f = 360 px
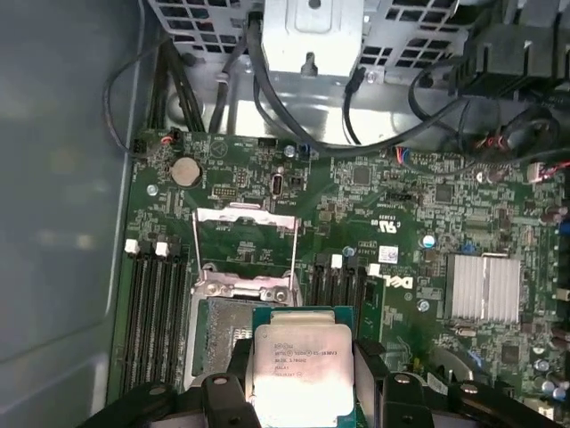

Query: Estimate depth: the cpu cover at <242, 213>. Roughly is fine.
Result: 25 centimeters.
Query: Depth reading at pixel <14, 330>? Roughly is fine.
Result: 16 centimeters.
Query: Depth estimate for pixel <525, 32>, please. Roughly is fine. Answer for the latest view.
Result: 18 centimeters.
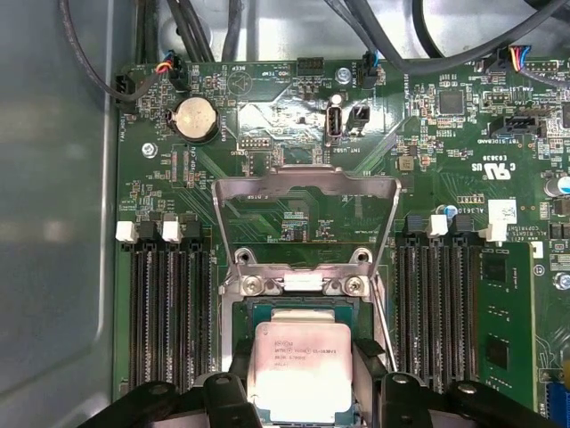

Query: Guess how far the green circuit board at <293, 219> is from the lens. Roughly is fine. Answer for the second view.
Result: 17 centimeters.
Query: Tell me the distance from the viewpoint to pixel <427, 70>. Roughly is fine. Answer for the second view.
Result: 16 centimeters.
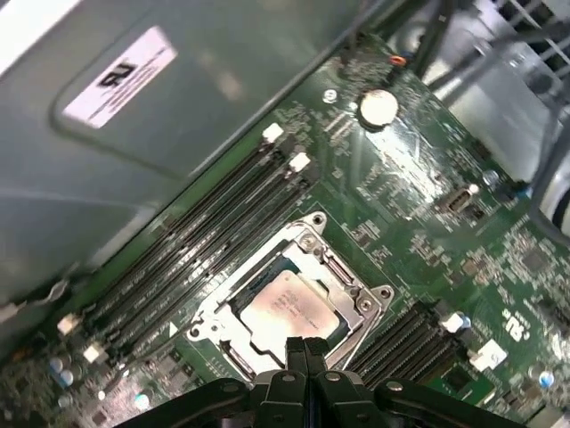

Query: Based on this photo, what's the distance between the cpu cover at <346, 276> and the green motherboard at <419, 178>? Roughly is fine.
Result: 7 centimeters.
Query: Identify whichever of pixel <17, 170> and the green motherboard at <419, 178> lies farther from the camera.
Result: The green motherboard at <419, 178>.
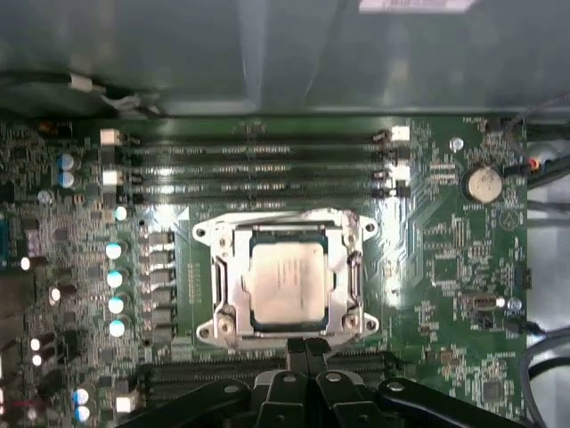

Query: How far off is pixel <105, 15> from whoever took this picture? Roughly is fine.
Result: 10 centimeters.
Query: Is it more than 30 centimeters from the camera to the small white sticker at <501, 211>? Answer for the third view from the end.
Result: No.
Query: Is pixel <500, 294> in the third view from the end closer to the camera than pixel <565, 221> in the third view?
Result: Yes.
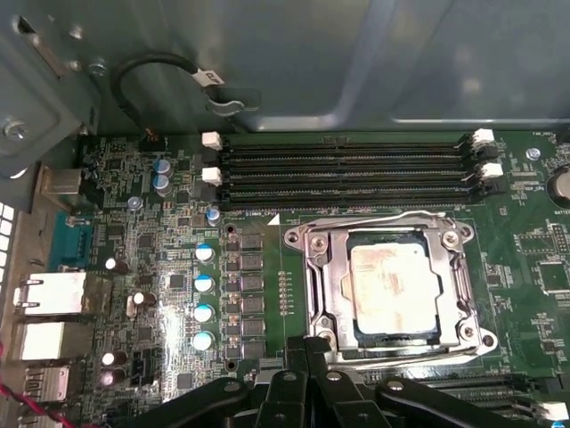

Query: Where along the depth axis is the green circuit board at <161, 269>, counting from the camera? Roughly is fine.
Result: 18 centimeters.
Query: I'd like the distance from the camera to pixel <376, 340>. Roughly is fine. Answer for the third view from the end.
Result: 20 centimeters.
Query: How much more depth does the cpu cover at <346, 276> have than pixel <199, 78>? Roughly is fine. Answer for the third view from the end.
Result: 7 centimeters.
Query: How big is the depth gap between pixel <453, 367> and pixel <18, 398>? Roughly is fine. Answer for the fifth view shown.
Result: 5 centimeters.
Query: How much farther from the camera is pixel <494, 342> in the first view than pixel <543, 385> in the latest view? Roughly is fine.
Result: 8 centimeters.
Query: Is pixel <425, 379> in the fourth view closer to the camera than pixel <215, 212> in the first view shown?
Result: Yes.
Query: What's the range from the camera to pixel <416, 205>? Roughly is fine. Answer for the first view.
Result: 25 centimeters.
